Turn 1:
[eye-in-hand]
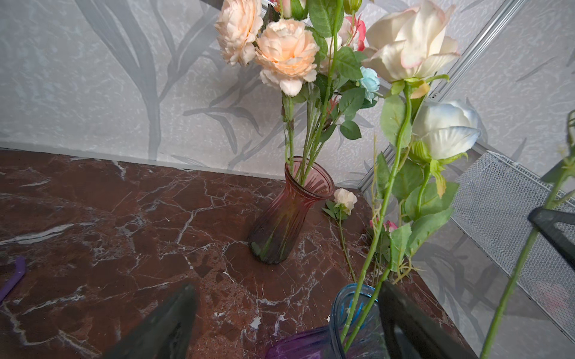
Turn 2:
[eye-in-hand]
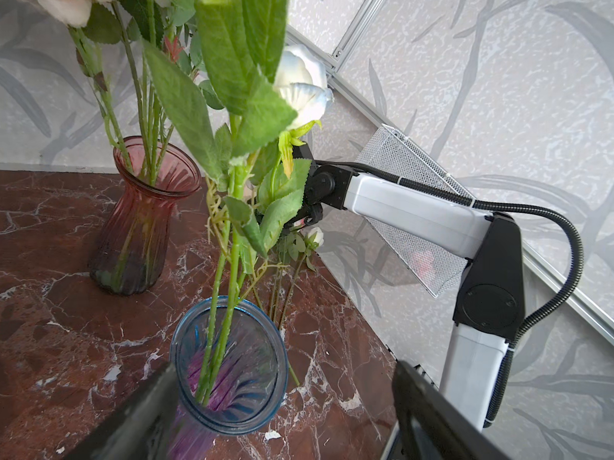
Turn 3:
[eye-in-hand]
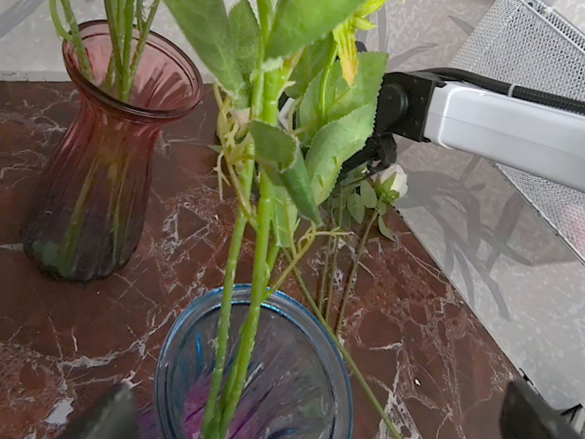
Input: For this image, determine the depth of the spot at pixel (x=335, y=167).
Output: 21.6 cm
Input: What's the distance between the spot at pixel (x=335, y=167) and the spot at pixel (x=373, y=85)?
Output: 4.3 cm
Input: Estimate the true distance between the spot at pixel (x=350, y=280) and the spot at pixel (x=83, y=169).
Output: 37.2 cm
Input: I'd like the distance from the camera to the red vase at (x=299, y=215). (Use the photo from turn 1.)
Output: 37.6 cm
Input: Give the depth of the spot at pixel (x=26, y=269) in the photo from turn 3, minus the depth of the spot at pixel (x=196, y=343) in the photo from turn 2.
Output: 21.0 cm
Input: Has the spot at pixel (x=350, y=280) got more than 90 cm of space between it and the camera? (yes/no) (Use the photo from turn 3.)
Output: no
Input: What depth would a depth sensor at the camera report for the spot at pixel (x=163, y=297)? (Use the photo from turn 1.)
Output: 32.5 cm
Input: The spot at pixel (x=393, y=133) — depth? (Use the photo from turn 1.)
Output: 19.6 cm
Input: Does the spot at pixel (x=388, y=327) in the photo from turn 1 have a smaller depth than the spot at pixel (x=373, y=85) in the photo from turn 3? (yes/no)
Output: yes
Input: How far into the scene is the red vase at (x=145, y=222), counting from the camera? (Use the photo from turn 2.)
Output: 32.3 cm
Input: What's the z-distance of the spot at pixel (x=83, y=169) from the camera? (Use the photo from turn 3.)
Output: 36.9 cm
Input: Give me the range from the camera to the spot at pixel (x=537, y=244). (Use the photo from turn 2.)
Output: 58.3 cm
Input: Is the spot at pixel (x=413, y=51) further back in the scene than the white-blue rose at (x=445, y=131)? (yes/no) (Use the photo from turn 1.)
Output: no
